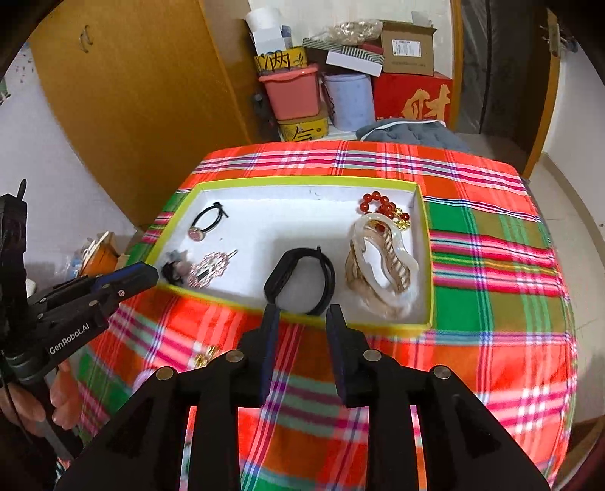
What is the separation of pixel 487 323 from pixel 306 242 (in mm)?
192

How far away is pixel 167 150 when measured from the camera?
670 millimetres

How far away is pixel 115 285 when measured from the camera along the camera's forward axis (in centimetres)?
12.9

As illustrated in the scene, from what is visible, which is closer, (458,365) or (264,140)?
(458,365)

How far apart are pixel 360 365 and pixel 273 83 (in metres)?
0.91

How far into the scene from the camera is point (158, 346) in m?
0.20

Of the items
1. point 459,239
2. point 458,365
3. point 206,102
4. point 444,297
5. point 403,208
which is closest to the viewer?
point 458,365

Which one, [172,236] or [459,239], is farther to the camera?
[172,236]

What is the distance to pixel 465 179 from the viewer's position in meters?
0.25

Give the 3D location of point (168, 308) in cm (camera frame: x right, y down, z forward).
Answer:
(-14.4, 6.0, 22.0)

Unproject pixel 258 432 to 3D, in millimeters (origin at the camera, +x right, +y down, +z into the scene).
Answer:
(-33, 138, 139)

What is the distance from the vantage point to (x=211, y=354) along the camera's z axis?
0.18 metres

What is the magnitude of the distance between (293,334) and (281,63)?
889 millimetres

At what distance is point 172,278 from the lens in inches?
8.99

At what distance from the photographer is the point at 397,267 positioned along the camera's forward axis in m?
0.16

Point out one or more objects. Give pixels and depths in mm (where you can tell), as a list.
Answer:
- wooden cabinet [132,94]: 462 mm
- rhinestone hairpin [212,268]: 236 mm
- pink charm [196,234]: 256 mm
- black band [303,280]
- green-rimmed white tray [303,181]: 253 mm

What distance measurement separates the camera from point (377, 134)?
2.420 ft

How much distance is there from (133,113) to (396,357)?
91.5cm
